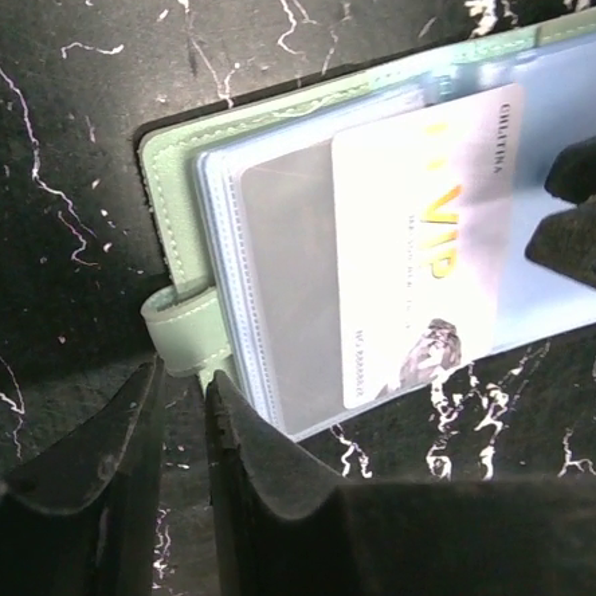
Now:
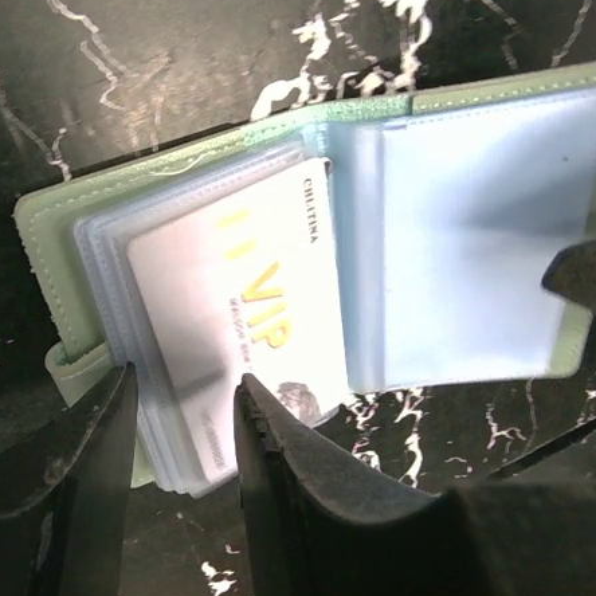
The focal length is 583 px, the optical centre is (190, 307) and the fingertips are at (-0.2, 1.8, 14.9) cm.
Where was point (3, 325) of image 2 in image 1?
[136, 253]
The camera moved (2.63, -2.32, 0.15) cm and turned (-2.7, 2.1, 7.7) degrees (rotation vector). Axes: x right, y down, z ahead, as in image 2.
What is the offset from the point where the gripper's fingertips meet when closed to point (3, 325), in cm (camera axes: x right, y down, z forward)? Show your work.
In image 1: (136, 253)
Lens distortion: small
Without the rotation = (136, 253) rotated by (2.7, -2.1, -7.7) degrees = (105, 234)
Parallax in x = 105 - 3 = 102 px
Pixels from centre = 105 - 190 = -85 px
Depth = (focal length * move right - pixels from centre * move ahead) / parallax = (583 * 2.63 - (-85) * 0.15) / 102 = (1533.29 - (-12.75)) / 102 = 1546.04 / 102 = 15.2 cm
Right of the camera = (x - centre x) * depth / focal length = (3 - 190) * 15.2 / 583 = -4.9 cm
Down from the camera = (y - centre y) * depth / focal length = (325 - 307) * 15.2 / 583 = 0.5 cm
From the fingertips = (right, down, depth) - fingertips = (-4.9, 0.5, 15.2) - (-0.2, 1.8, 14.9) = (-4.7, -1.3, 0.3) cm
Would the fingertips close on that exact spot? maybe
